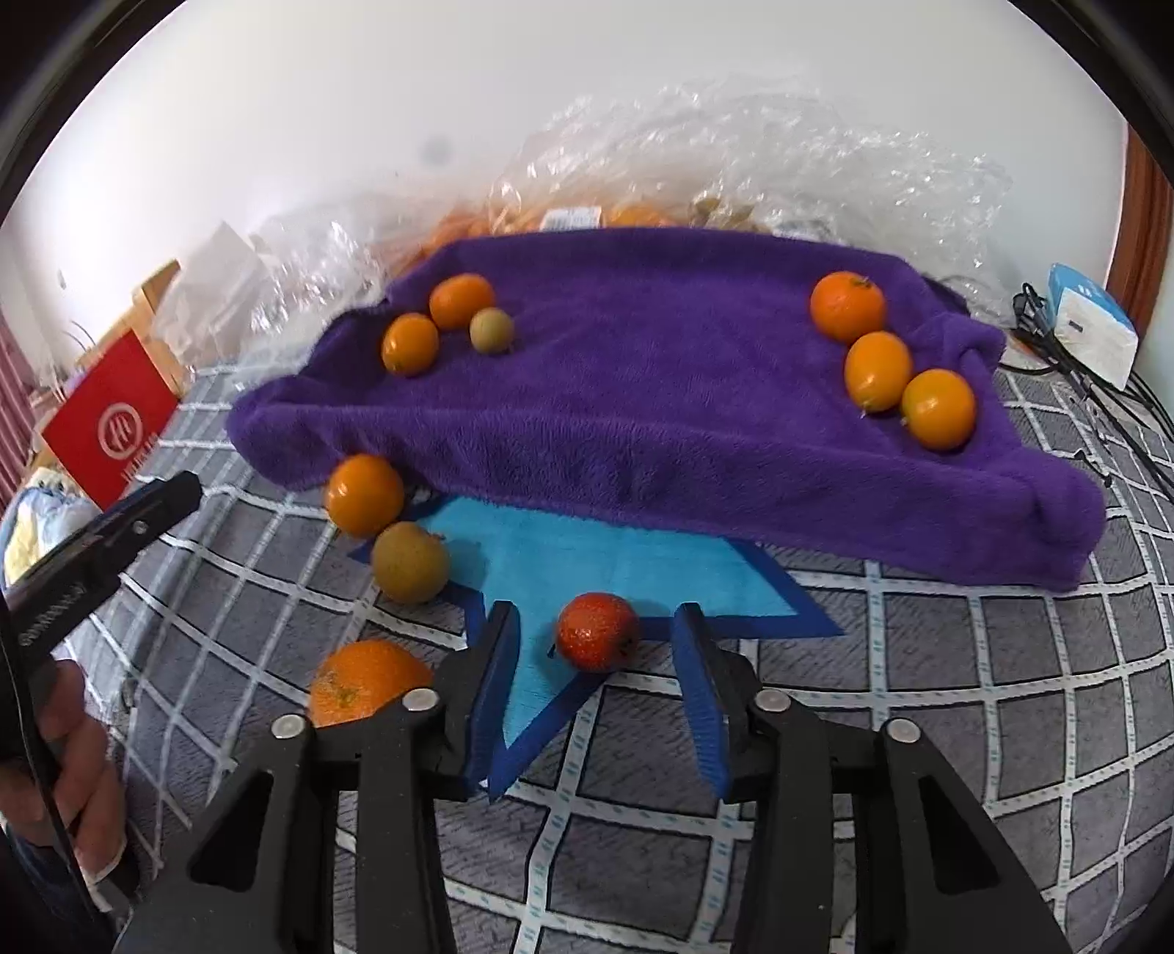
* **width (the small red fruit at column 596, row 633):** 0.8 inches
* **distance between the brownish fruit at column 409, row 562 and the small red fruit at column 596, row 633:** 2.5 inches
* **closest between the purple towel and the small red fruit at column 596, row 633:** the small red fruit
